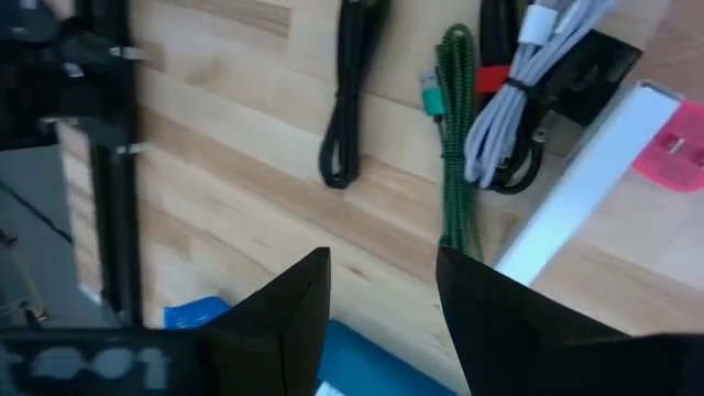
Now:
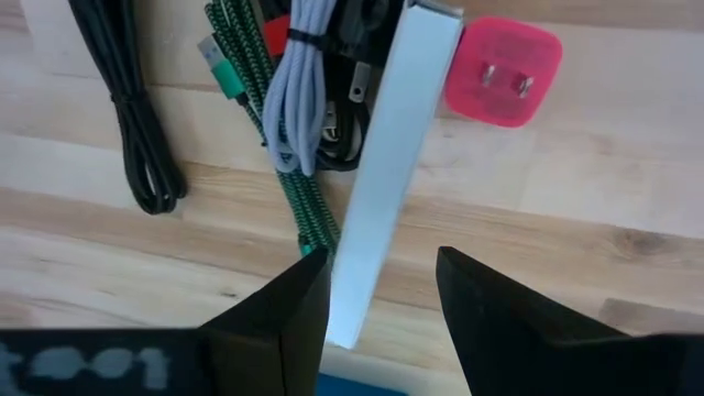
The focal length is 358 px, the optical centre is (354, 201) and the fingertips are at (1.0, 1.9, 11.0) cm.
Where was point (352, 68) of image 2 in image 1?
[543, 115]
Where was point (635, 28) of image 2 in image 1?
out of view
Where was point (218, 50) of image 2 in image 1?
[434, 79]
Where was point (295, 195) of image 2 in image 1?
[454, 203]
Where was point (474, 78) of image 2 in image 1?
[658, 145]
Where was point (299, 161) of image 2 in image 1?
[481, 177]
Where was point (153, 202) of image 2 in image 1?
[329, 179]
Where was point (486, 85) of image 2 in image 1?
[671, 153]
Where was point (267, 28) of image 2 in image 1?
[482, 71]
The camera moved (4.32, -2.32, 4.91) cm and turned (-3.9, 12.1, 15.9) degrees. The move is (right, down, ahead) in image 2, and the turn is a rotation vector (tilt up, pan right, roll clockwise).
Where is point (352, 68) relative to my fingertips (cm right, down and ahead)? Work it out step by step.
Match in image 1: (543, 115)
Lens distortion: small
Corrected for the turn = (543, 115) rotated by (3.9, -12.1, -15.9) degrees = (427, 60)
Parallax in x = 427 - 352 = 75 px
Pixels from centre = 427 - 354 = 73 px
Depth = (focal length * move right - pixels from centre * move ahead) / parallax = (358 * 4.32 - 73 * 4.91) / 75 = (1546.56 - 358.43) / 75 = 1188.13 / 75 = 15.8 cm
Right of the camera = (x - centre x) * depth / focal length = (352 - 354) * 15.8 / 358 = -0.1 cm
Down from the camera = (y - centre y) * depth / focal length = (68 - 201) * 15.8 / 358 = -5.9 cm
Offset = (right, down, depth) - fingertips = (-0.1, -5.9, 15.8) - (1.0, 1.9, 11.0) = (-1.1, -7.8, 4.8) cm
Is that point where the fingertips would close? no
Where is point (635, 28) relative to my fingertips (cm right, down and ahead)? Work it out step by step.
Match in image 1: out of view, so can't triangulate
Depth by eye ~ 14.1 cm
Right of the camera ~ 11.3 cm
Down from the camera ~ -6.9 cm
Offset = (right, down, depth) - fingertips = (11.3, -6.9, 14.1) - (1.0, 1.9, 11.0) = (10.3, -8.8, 3.1) cm
Is that point where the fingertips would close? no
